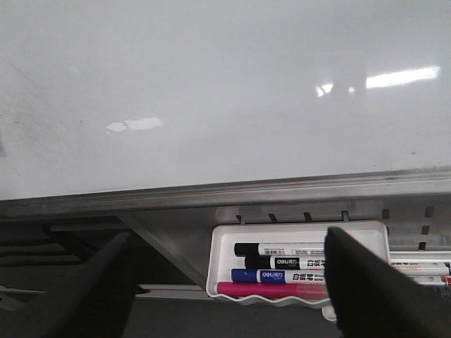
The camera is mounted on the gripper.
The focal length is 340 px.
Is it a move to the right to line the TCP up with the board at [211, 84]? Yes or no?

No.

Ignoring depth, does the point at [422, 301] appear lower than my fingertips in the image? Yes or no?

Yes.

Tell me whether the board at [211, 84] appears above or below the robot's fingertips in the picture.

Above.

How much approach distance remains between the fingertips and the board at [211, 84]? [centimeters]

16.9

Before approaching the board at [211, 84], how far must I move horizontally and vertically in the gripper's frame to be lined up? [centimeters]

left 1.1; up 3.3

